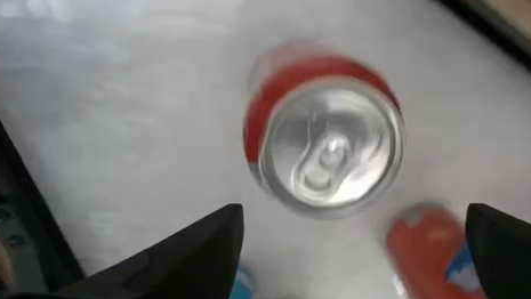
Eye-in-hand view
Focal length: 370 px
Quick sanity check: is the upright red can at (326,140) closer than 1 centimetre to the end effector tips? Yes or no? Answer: No
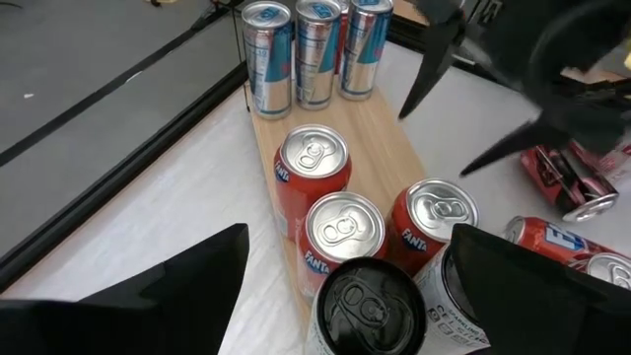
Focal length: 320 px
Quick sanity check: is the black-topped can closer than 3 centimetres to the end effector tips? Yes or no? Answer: No
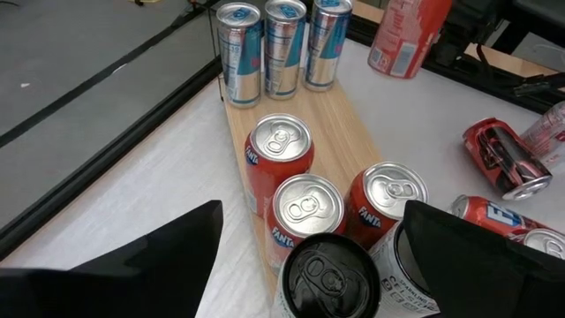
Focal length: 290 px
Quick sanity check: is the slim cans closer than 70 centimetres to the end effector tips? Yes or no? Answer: Yes
